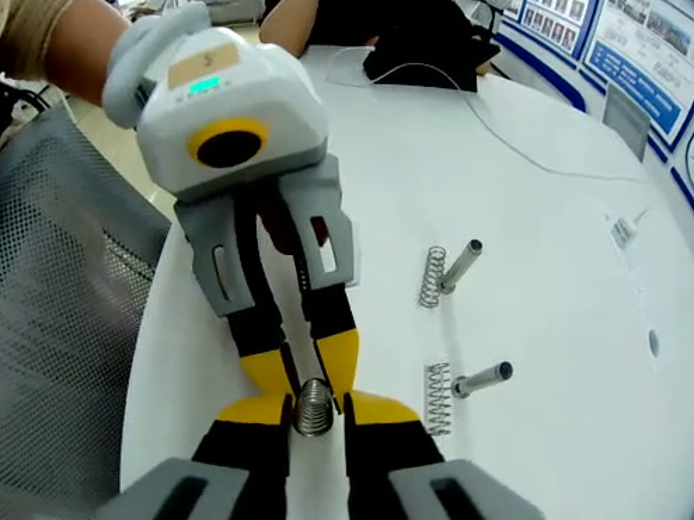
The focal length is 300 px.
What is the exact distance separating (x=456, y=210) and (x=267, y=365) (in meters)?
0.238

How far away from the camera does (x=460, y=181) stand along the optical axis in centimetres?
31.4

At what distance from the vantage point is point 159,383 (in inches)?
6.55

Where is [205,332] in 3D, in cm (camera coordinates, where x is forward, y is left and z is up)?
(19.3, 10.2, -5.4)

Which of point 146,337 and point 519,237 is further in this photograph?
point 519,237

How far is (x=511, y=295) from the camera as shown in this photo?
24.0cm

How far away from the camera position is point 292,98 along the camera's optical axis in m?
0.084

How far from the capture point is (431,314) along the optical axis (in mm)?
222

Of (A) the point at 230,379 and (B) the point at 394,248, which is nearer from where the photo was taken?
(A) the point at 230,379

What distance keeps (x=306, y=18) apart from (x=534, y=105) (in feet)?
1.751

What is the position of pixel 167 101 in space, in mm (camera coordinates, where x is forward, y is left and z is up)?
(68, 54, 49)

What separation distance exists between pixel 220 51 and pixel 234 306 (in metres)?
0.109

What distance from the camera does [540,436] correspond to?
0.171 m

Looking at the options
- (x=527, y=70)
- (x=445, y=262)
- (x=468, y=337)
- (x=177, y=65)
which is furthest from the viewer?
(x=527, y=70)

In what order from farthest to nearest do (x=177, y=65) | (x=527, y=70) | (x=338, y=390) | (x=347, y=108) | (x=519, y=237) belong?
(x=527, y=70) > (x=347, y=108) > (x=519, y=237) > (x=338, y=390) > (x=177, y=65)

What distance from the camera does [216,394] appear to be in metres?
0.171

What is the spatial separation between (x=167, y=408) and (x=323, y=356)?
0.418ft

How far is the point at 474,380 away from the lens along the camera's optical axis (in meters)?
0.169

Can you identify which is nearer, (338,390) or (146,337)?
(338,390)

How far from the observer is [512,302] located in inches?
9.29

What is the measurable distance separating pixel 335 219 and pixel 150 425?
0.188 meters

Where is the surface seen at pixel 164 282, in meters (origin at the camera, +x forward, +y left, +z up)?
(0.210, 0.149, -0.019)

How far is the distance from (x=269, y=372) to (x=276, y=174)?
3.72 inches
